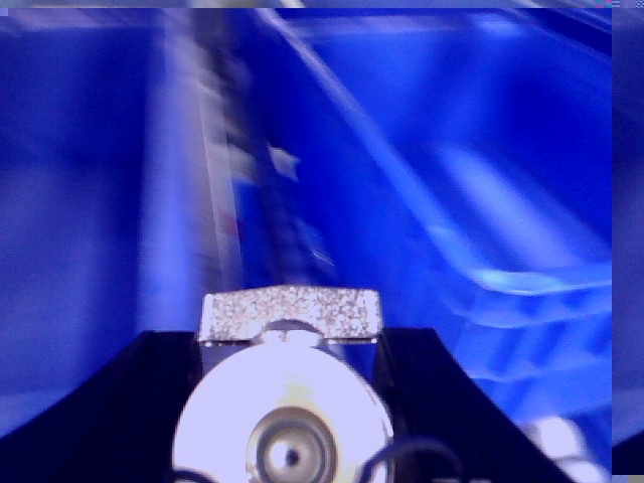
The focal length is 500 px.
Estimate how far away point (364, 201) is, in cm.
37.4
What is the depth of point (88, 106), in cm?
54.0
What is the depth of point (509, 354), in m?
0.280
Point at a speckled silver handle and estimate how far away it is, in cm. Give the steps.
Position in the image: (291, 311)
Endpoints: (202, 317), (382, 312)
Apparent span = sqrt((382 - 202)^2 + (317 - 312)^2) = 180 px
True span: about 4.2 cm
Distance from the camera = focal length * true span / apparent span = 500 * 4.2 / 180 = 11.7 cm
